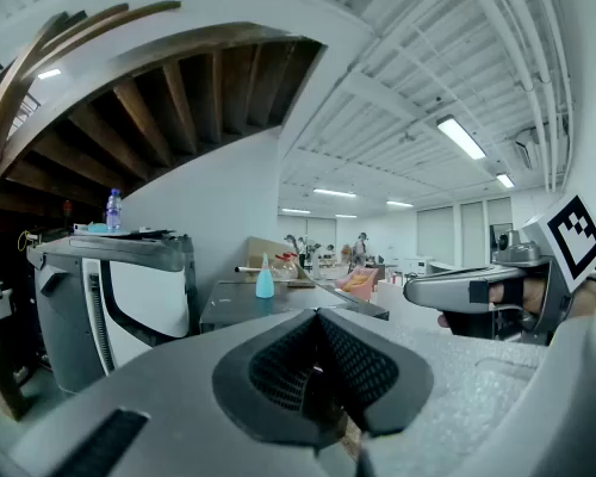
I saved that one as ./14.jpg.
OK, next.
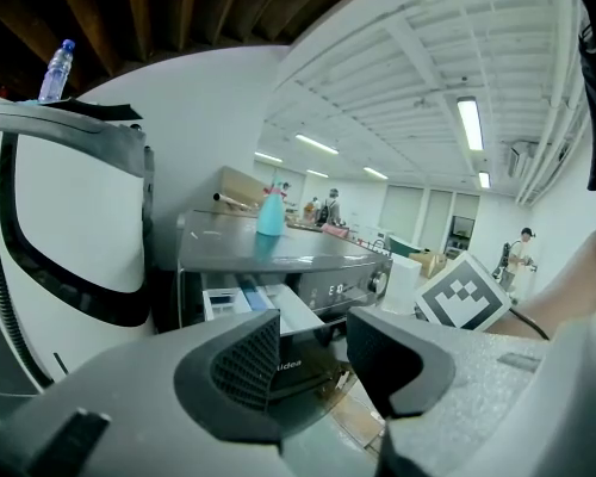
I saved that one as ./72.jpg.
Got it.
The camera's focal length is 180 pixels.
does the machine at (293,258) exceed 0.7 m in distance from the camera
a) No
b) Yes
a) No
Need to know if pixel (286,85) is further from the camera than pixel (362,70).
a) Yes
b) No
a) Yes
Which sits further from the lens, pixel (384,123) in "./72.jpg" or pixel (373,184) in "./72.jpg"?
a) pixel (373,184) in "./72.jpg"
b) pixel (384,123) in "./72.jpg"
a) pixel (373,184) in "./72.jpg"
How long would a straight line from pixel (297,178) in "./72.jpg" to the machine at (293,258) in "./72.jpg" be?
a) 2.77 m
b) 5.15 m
b) 5.15 m
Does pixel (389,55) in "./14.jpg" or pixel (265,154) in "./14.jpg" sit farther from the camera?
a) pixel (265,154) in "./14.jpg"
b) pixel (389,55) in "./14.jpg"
a) pixel (265,154) in "./14.jpg"
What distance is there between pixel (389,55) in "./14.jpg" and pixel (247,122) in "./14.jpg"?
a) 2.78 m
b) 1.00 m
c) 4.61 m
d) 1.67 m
d) 1.67 m
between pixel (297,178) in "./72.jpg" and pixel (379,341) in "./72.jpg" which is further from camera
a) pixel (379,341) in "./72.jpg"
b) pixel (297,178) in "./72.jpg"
b) pixel (297,178) in "./72.jpg"
